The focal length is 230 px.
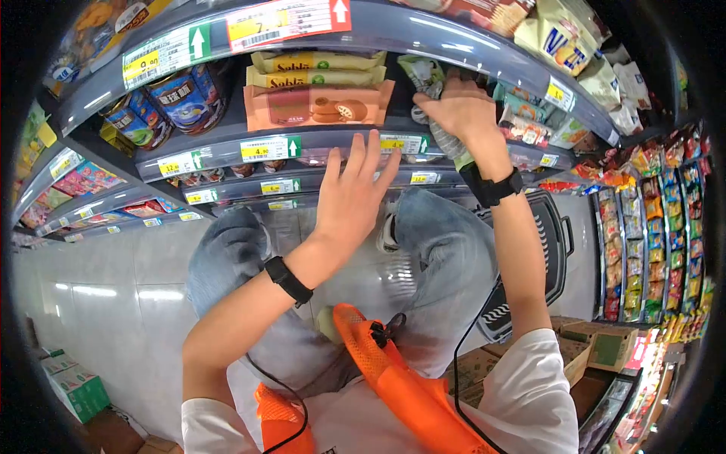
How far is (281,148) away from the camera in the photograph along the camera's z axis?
12.89 inches

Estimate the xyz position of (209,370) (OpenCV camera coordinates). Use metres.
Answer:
(-0.197, 0.180, 0.199)

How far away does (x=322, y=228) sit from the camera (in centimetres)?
26.7

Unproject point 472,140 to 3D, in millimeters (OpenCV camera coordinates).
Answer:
(127, -102, 244)

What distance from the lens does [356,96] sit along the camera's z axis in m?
0.28

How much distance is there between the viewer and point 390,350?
422mm

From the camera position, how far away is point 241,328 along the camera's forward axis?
0.22m

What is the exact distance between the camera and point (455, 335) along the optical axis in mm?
375

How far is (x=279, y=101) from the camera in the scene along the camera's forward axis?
0.26 metres

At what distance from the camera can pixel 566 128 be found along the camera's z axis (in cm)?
40.5

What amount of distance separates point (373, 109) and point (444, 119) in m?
0.10

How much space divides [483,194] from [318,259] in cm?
22.4

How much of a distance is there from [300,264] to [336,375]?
29.6 cm

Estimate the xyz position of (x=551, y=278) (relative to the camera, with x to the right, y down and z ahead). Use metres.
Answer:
(0.677, 0.192, 0.633)

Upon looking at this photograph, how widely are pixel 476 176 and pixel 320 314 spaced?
648 mm

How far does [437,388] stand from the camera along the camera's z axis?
23.9 centimetres
